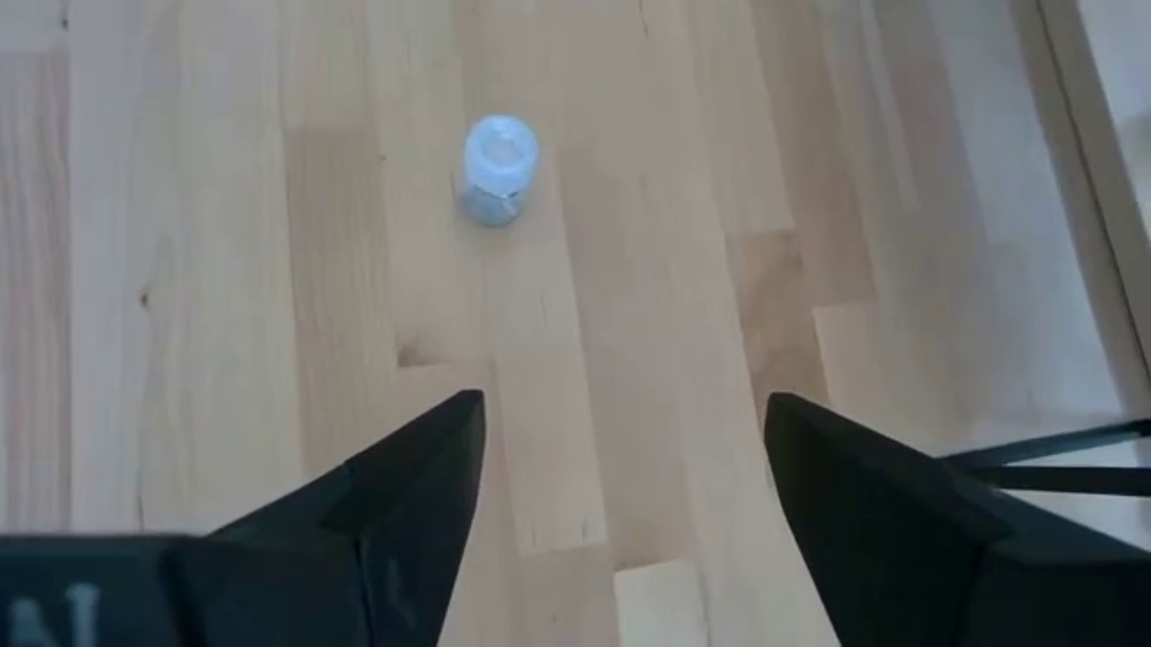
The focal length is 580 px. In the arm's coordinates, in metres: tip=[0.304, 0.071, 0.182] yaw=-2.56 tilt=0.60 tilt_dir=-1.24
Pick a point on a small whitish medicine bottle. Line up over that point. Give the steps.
Small whitish medicine bottle: at (500, 150)
Going straight down, the gripper lands at: (531, 436)
Error right in the image ≈ -0.023 m
Error up in the image ≈ 0.125 m
Image right, in the arm's axes = (cos(yaw), sin(yaw)) = (cos(-2.56), sin(-2.56)) = (-0.836, -0.549)
Image up, in the arm's axes = (-sin(yaw), cos(yaw)) = (0.549, -0.836)
Move = error right · image right + error up · image up = -0.023 · (-0.836, -0.549) + 0.125 · (0.549, -0.836) = (0.088, -0.092) m
Goal = tip + move = (0.304, 0.071) + (0.088, -0.092) = (0.392, -0.021) m
Distance to move = √(0.088² + (-0.092)²) = 0.127 m
Lined up before the move (within 0.02 m)? 0.127 ≥ 0.02, so no
